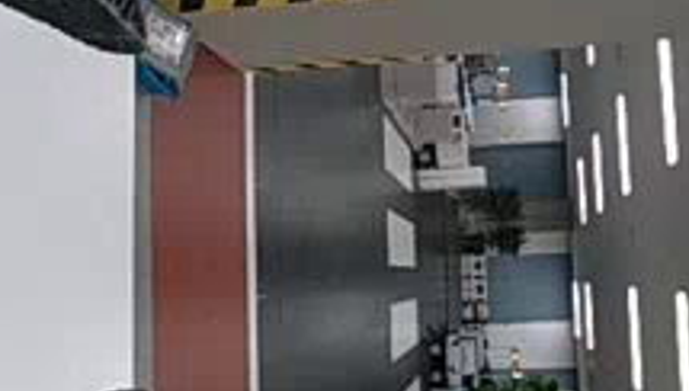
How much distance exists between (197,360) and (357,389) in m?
2.744

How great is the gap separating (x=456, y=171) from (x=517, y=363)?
3519 millimetres

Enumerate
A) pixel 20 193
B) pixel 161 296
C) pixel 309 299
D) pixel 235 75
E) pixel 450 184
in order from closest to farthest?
pixel 20 193 → pixel 161 296 → pixel 235 75 → pixel 309 299 → pixel 450 184

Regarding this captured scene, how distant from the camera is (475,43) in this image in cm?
274.7

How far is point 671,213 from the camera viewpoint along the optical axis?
6.241m

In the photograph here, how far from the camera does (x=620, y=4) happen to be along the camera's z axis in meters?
2.369

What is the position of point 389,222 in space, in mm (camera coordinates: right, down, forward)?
(470, 276, 6958)

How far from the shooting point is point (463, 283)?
1112.1cm

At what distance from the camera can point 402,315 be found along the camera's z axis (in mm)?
7344

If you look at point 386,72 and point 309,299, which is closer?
point 309,299

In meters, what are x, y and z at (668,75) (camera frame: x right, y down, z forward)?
(2.987, -1.111, 6.145)

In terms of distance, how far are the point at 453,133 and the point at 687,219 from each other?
3812 mm

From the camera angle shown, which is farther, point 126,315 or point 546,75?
point 546,75

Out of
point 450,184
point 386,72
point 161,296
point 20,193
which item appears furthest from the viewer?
point 450,184

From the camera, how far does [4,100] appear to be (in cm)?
46.8

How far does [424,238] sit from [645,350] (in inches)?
129.00

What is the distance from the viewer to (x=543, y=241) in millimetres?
10933

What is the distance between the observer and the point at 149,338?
228.9 centimetres

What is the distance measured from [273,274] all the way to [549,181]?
8296 millimetres

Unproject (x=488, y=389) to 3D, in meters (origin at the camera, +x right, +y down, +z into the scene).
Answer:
(1.964, 2.624, 9.170)

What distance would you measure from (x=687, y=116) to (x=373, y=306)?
308.0 cm

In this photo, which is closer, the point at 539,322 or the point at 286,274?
the point at 286,274

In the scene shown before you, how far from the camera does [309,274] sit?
411.4 centimetres
